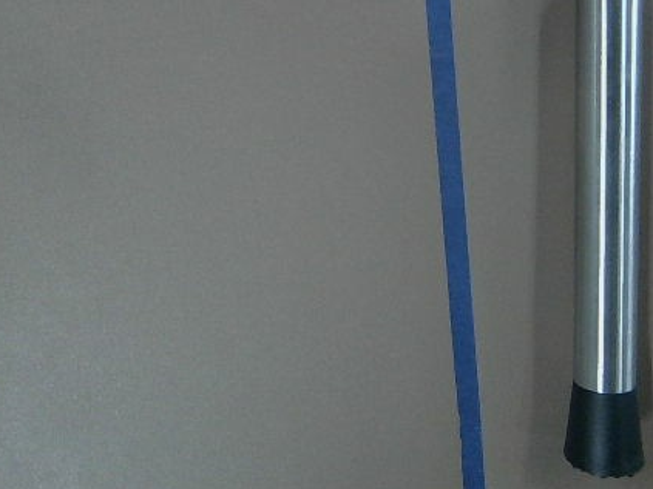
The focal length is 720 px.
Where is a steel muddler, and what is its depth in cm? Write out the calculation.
Position in the image: (607, 190)
Edge pixels: (576, 216), (639, 216)
Size in pixels = 639 - 576 = 63 px
Physical size: about 2.4 cm
Depth = focal length * physical size / size in pixels = 720 * 2.4 / 63 = 27.4 cm
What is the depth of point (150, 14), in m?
0.288
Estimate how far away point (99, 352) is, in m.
0.308
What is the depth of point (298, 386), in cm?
31.2
